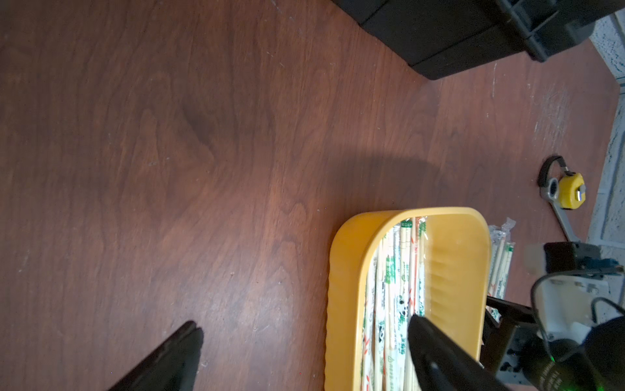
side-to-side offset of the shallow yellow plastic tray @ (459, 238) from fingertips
164 millimeters right
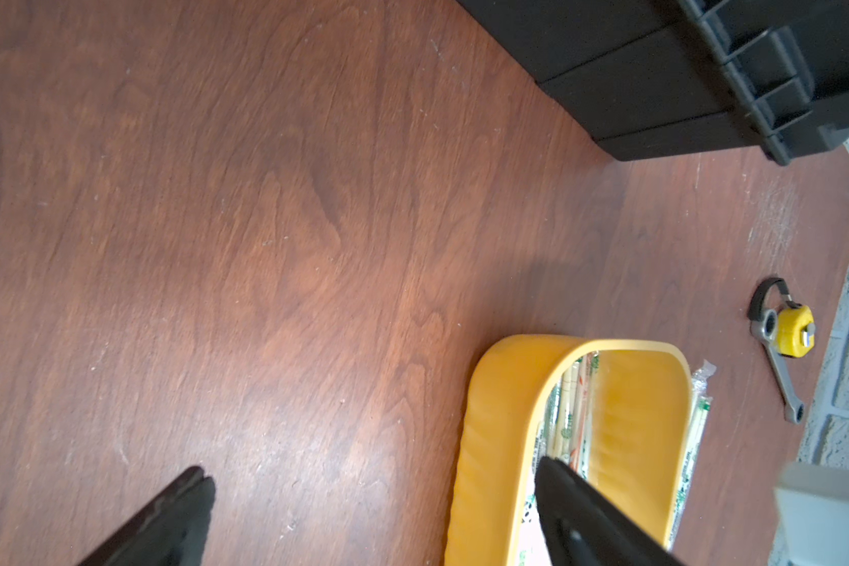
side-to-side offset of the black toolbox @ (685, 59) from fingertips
153 millimeters right
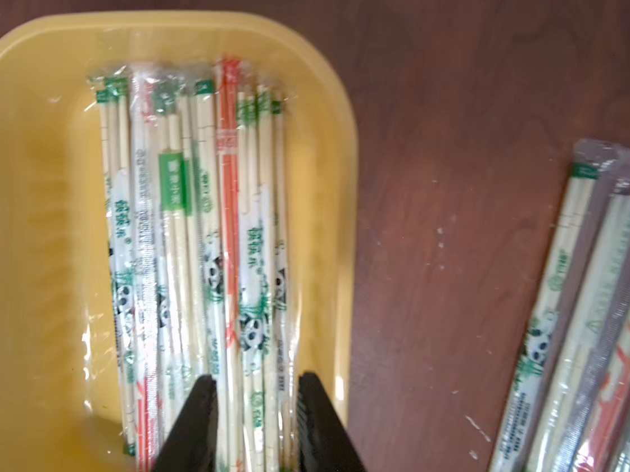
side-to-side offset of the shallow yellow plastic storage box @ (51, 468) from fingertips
115 millimeters left
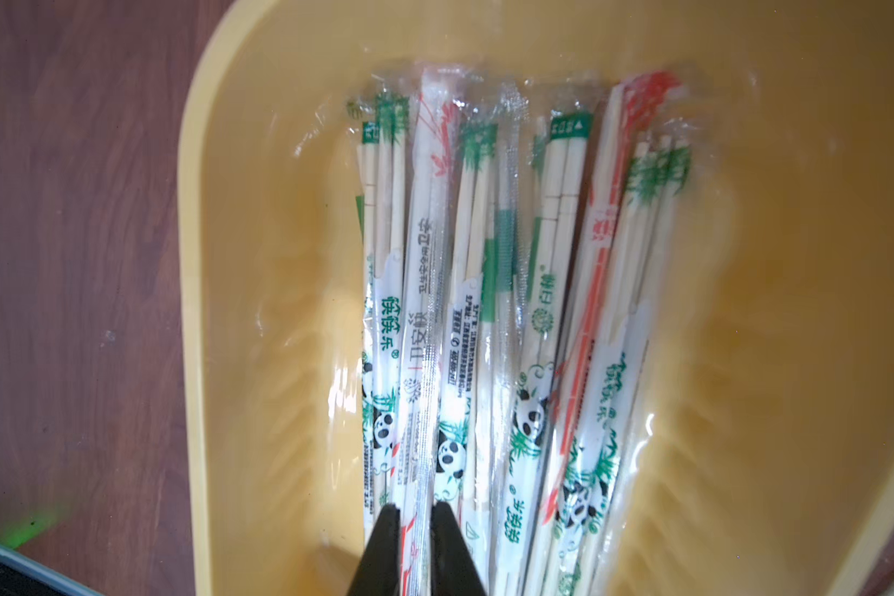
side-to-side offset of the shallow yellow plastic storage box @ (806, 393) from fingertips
97 millimeters right
